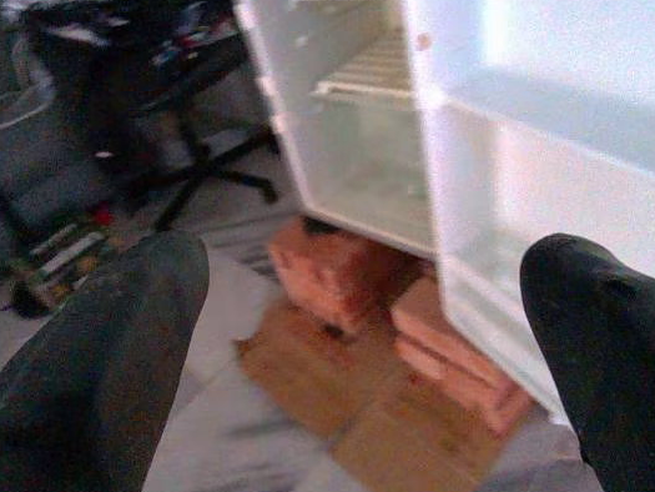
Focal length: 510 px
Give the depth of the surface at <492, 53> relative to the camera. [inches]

19.3 inches

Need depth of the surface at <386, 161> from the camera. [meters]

0.976 meters

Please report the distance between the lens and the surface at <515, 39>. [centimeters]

46.6 centimeters

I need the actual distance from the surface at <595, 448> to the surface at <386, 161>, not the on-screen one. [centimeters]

92.0 centimeters

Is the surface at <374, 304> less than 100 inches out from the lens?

yes

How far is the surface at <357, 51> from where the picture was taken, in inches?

37.8 inches

